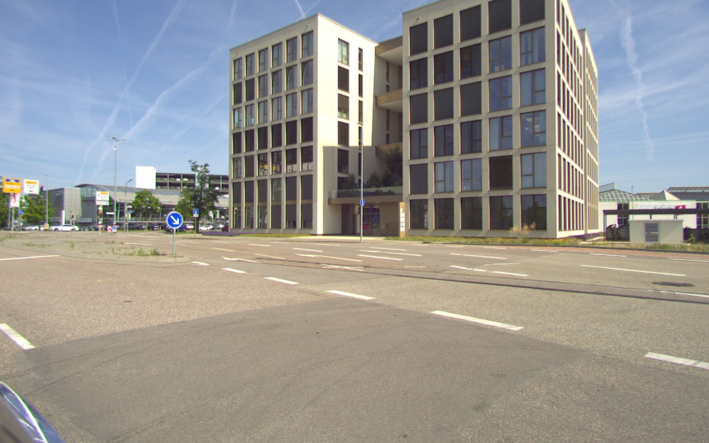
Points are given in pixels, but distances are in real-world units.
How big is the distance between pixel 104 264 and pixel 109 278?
5.36 m

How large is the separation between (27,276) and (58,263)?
4.66m

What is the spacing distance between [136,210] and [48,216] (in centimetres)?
1656

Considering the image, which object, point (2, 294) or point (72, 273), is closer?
point (2, 294)

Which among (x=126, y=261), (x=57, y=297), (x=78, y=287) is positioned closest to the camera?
(x=57, y=297)

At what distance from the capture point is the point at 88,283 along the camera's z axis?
1025 centimetres

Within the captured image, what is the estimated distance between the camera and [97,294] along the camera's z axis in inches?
347

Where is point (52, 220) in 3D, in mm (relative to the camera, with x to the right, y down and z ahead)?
(-60345, -279, 71541)

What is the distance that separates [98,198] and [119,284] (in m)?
56.0

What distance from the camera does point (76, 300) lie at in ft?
26.7

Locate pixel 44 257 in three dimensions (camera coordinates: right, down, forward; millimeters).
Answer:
(-16414, 1757, 19016)

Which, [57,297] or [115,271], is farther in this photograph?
[115,271]

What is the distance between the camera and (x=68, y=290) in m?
9.08

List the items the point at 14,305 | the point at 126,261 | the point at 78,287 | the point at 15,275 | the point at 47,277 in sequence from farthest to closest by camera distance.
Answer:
the point at 126,261 → the point at 15,275 → the point at 47,277 → the point at 78,287 → the point at 14,305

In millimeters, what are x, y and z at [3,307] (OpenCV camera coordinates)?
(-7035, 1594, 7215)

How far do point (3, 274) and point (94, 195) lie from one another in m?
50.2

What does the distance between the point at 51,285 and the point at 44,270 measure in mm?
5092

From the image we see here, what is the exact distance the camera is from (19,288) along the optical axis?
31.6 ft

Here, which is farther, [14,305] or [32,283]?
[32,283]

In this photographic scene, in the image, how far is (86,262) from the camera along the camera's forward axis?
16.1m

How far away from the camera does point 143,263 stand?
15.1 metres

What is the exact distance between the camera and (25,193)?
48.3 m

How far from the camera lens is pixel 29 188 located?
4861 cm
